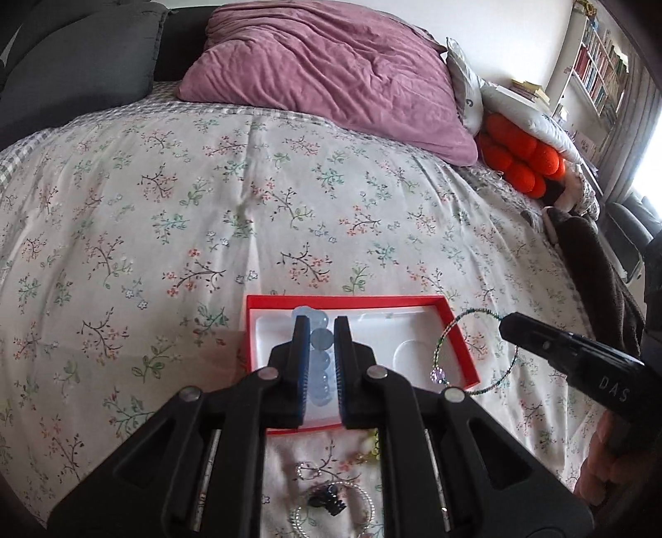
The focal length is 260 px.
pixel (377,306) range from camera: 20.6 cm
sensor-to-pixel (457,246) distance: 36.4 cm
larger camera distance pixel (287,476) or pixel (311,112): Pixel (311,112)
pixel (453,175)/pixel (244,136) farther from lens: Pixel (453,175)
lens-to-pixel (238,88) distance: 42.1 cm
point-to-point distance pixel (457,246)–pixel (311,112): 39.8 cm
